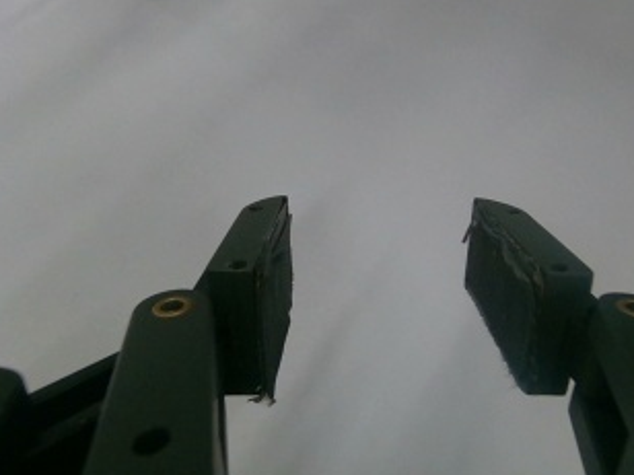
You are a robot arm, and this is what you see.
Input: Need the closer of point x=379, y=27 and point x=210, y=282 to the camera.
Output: Point x=210, y=282.
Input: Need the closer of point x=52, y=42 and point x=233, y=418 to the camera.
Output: Point x=233, y=418.
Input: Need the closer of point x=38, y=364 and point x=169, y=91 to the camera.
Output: Point x=38, y=364.
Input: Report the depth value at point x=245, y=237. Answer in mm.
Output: 93 millimetres.
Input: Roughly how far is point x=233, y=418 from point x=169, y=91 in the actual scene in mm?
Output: 143 millimetres.
